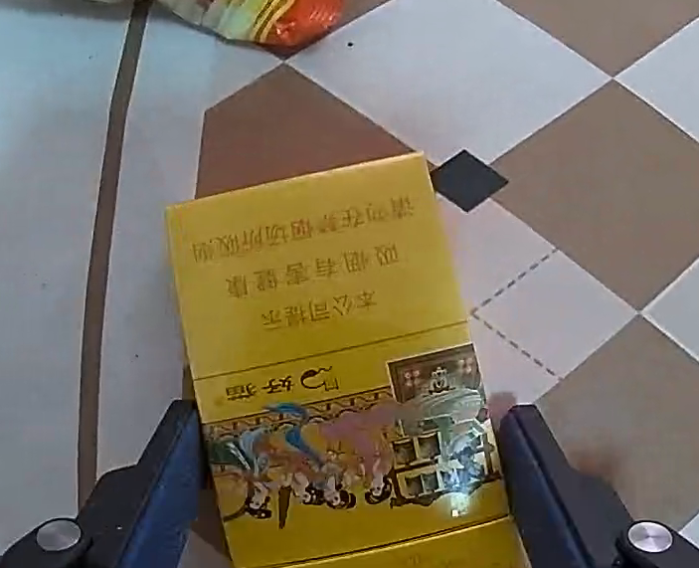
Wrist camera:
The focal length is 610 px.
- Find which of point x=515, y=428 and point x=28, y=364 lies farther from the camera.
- Point x=28, y=364.
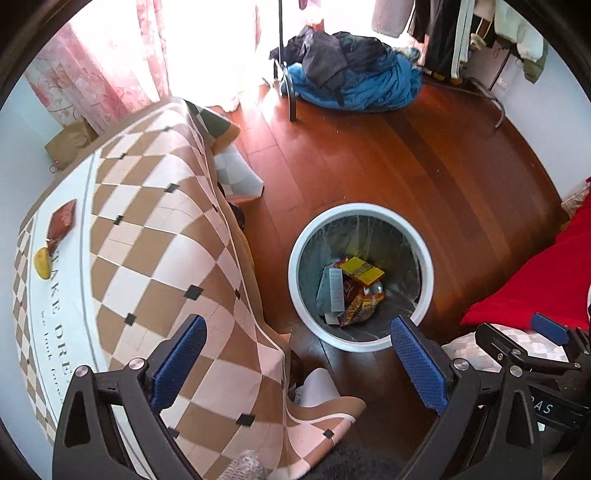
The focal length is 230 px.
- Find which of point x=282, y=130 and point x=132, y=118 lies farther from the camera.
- Point x=282, y=130.
